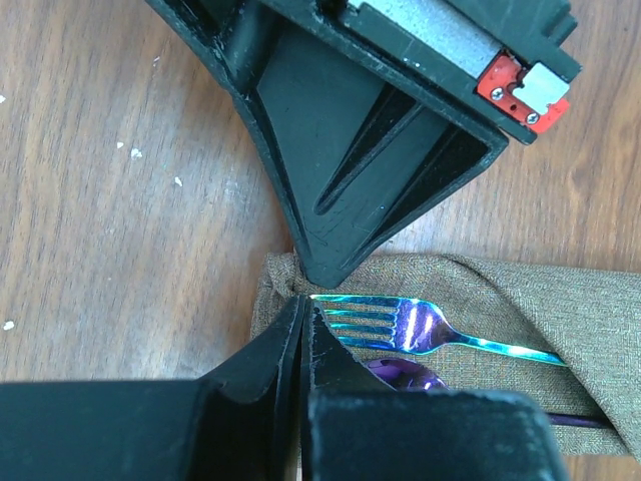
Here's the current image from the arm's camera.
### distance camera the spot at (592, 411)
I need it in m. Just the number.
0.170

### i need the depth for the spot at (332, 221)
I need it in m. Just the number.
0.124

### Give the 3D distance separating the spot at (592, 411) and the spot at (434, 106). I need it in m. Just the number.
0.164

